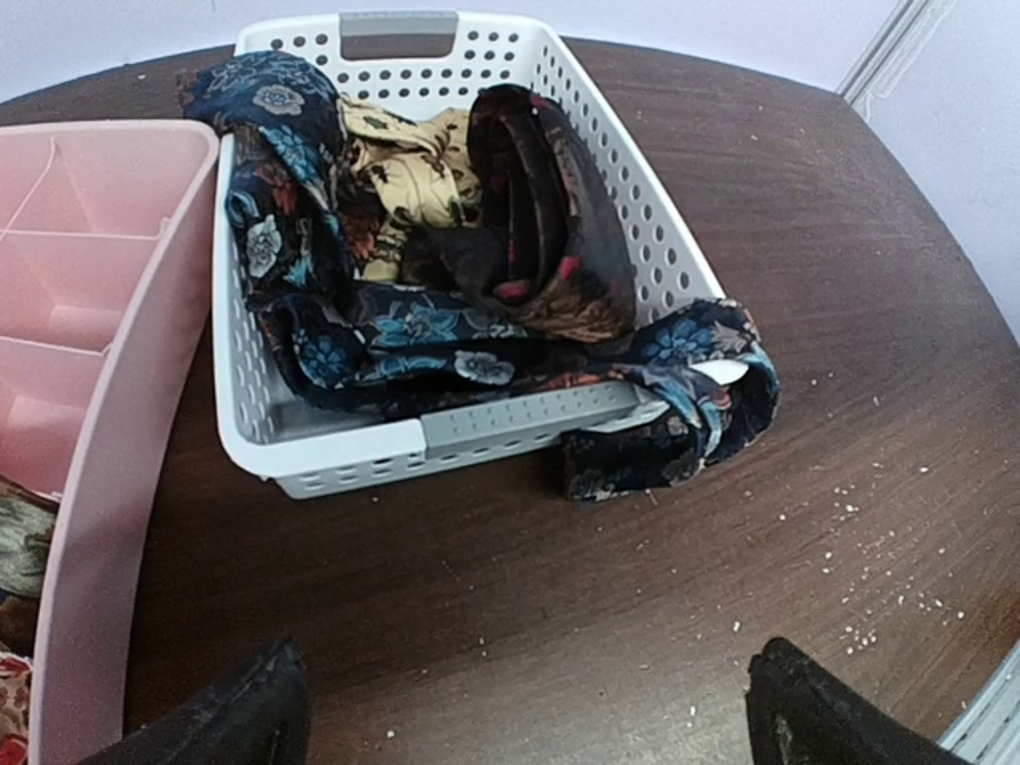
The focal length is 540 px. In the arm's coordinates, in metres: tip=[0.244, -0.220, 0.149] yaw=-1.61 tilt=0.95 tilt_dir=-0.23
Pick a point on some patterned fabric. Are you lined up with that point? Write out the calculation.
Patterned fabric: at (518, 306)
Spot straight below the gripper: (448, 669)
Offset right in the image ≈ 0.012 m
Offset up in the image ≈ 0.139 m
Image right, in the arm's axes = (cos(yaw), sin(yaw)) = (cos(-1.61), sin(-1.61)) = (-0.039, -0.999)
Image up, in the arm's axes = (-sin(yaw), cos(yaw)) = (0.999, -0.039)
Move = offset right * image right + offset up * image up = 0.012 * (-0.039, -0.999) + 0.139 * (0.999, -0.039) = (0.138, -0.017) m
Target = tip + move = (0.244, -0.220) + (0.138, -0.017) = (0.382, -0.237) m
Length of the move = sqrt(0.138^2 + (-0.017)^2) = 0.139 m
Lined up (within 0.02 m)? 0.139 >= 0.02, so no
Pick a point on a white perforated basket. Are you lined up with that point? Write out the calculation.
White perforated basket: at (316, 453)
Spot straight below the gripper: (448, 669)
Offset right in the image ≈ -0.055 m
Offset up in the image ≈ 0.063 m
Image right, in the arm's axes = (cos(yaw), sin(yaw)) = (cos(-1.61), sin(-1.61)) = (-0.039, -0.999)
Image up, in the arm's axes = (-sin(yaw), cos(yaw)) = (0.999, -0.039)
Move = offset right * image right + offset up * image up = -0.055 * (-0.039, -0.999) + 0.063 * (0.999, -0.039) = (0.065, 0.052) m
Target = tip + move = (0.244, -0.220) + (0.065, 0.052) = (0.309, -0.168) m
Length of the move = sqrt(0.065^2 + 0.052^2) = 0.083 m
Lined up (within 0.02 m)? 0.083 >= 0.02, so no
